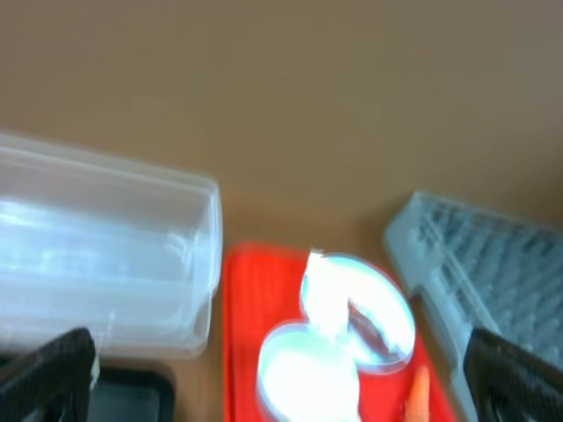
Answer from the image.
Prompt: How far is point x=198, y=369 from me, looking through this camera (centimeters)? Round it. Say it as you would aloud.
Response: forty-two centimetres

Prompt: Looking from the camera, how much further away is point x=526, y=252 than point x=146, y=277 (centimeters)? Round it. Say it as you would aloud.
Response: twenty-six centimetres

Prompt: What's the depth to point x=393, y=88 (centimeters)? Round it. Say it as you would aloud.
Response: fifty-eight centimetres

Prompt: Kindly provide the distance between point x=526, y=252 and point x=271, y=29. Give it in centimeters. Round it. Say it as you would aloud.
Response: sixty-four centimetres

